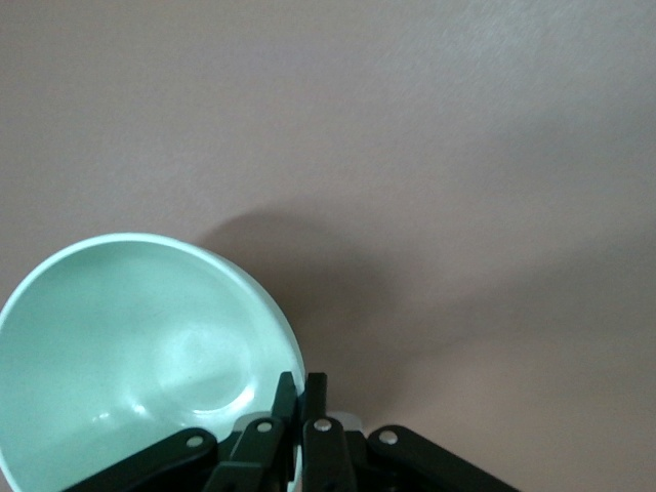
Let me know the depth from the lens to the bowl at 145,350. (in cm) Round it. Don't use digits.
nineteen centimetres
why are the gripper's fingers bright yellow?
they aren't yellow, the gripper's fingers are black.
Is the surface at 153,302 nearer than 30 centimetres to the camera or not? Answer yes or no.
yes
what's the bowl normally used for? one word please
eating
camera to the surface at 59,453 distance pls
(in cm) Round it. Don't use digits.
sixteen centimetres
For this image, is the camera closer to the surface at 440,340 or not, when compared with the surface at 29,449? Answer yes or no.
no
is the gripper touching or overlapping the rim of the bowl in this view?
yes, it is
